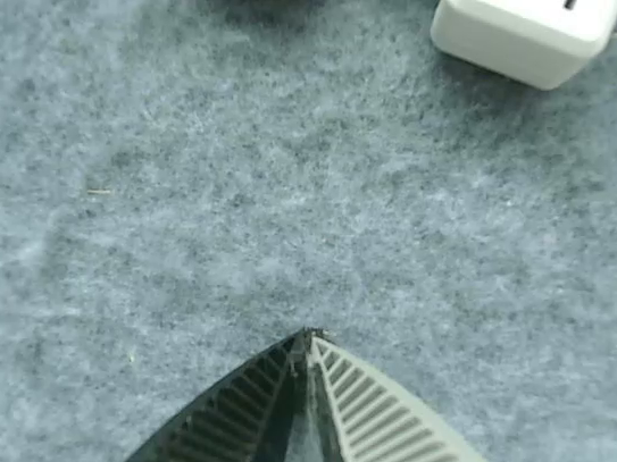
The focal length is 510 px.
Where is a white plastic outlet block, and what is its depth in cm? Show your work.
Position in the image: (524, 36)
Opposite edges: (434, 45), (607, 45)
Size in pixels = 607 - 434 = 173 px
Physical size: about 3.2 cm
Depth = focal length * physical size / size in pixels = 510 * 3.2 / 173 = 9.4 cm
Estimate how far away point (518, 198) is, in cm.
11.2
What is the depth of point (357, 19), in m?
0.111
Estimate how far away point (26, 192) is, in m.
0.123
